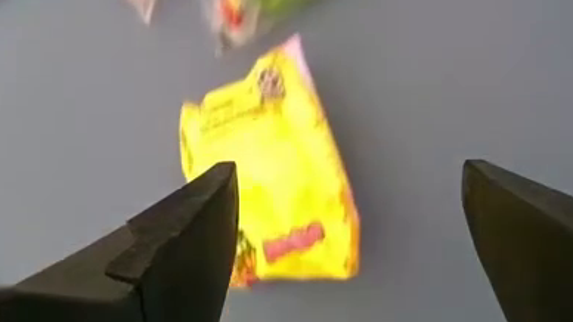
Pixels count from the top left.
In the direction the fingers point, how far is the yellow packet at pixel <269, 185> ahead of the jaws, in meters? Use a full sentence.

For the fingertips to be even with the yellow packet at pixel <269, 185>, the arm must advance 0.040m.

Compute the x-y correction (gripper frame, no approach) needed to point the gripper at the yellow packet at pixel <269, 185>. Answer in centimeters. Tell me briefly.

Go 2.1cm to the left and 2.2cm down.

